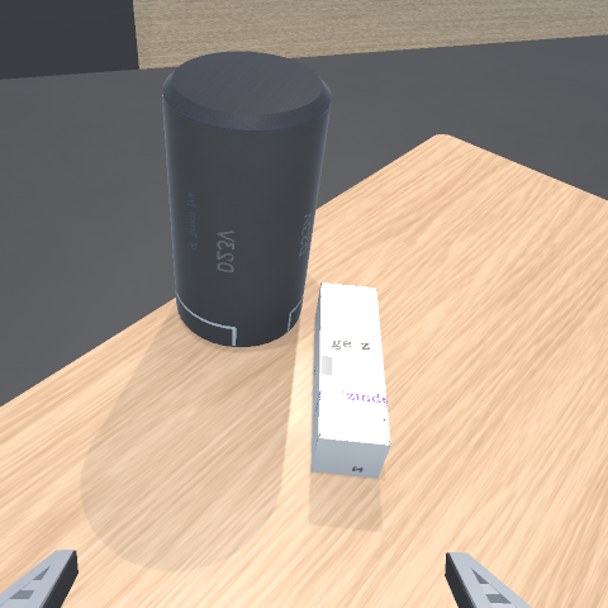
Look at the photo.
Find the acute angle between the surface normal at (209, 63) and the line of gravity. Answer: 0°
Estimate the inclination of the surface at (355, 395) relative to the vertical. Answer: 90°
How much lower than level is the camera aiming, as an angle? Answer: 44°
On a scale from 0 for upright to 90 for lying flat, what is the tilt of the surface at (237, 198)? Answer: 0°
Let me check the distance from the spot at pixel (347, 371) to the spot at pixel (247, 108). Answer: 11.4cm
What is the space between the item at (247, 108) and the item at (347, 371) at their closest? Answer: 0.8cm
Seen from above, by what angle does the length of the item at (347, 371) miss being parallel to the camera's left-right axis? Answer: 88°
